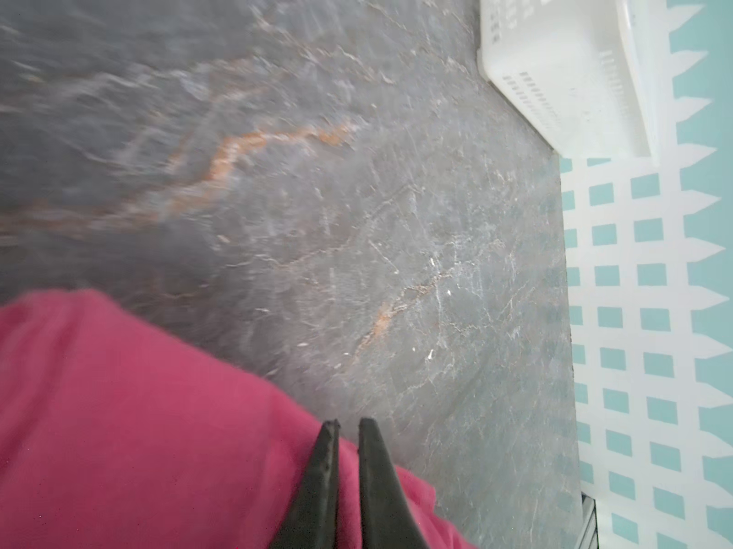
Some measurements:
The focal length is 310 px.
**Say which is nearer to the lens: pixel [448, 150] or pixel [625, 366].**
Pixel [448, 150].

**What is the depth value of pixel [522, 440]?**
0.325 metres.

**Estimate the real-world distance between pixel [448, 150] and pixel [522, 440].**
0.276 metres.

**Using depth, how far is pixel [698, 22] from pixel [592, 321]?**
0.405 metres.

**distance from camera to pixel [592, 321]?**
0.527 metres.

